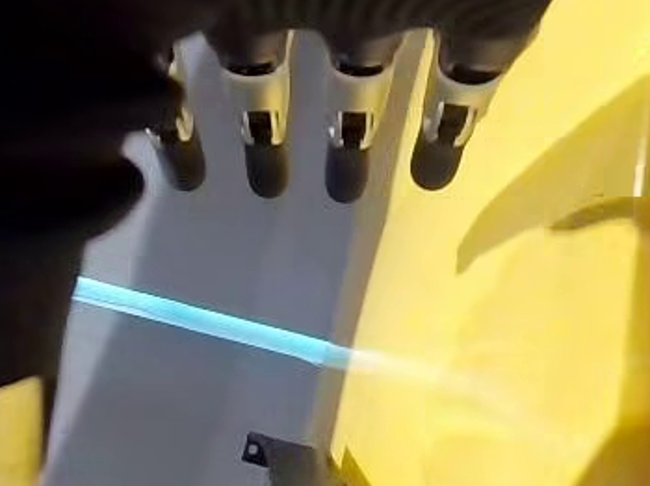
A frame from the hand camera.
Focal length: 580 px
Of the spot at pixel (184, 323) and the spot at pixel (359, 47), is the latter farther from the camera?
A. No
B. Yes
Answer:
A
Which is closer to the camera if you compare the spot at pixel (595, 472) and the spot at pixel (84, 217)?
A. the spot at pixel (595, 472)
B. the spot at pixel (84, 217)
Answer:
B
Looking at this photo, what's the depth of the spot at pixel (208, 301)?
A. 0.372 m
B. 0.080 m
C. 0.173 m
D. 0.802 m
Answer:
D
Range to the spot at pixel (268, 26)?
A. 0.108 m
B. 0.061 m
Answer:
A
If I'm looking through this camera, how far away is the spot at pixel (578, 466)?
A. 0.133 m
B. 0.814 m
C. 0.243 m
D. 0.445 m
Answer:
A
